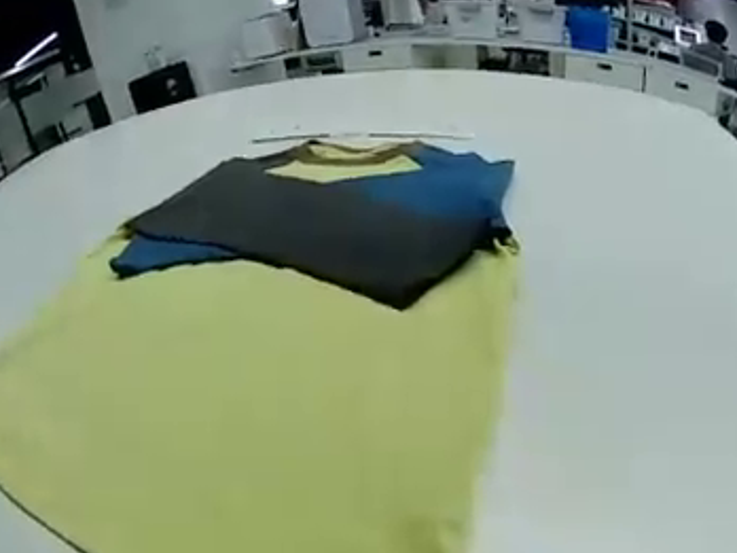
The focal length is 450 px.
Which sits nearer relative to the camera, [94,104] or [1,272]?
[1,272]

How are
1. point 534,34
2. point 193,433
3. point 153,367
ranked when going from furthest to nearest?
point 534,34 → point 153,367 → point 193,433

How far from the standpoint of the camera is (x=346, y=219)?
320mm

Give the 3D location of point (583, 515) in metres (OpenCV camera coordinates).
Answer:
(0.077, 0.077, 0.126)

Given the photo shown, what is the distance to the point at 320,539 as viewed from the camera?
13.0cm

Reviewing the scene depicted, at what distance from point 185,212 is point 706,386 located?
1.344 feet

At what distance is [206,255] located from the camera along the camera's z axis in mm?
309

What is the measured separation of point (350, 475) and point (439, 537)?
4.1 cm

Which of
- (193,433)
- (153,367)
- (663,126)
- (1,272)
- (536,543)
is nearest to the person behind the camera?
(536,543)

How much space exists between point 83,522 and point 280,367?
0.384ft

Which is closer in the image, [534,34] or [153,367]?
[153,367]

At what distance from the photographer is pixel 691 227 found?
0.29 metres

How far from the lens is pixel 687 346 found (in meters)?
0.19

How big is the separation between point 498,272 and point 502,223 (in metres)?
0.04

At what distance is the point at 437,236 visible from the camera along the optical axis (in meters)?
0.28

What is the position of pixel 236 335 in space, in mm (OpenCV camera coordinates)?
(-71, 30, 231)

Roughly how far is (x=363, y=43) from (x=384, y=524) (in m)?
2.51

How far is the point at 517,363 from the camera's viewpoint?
0.625 feet

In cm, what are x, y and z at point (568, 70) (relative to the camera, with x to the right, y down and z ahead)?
(97.6, -108.5, 191.5)

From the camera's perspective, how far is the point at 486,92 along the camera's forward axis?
729 mm

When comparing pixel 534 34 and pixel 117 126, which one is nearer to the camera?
pixel 117 126

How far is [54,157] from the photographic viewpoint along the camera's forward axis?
120.6cm

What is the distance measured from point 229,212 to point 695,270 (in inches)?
14.08
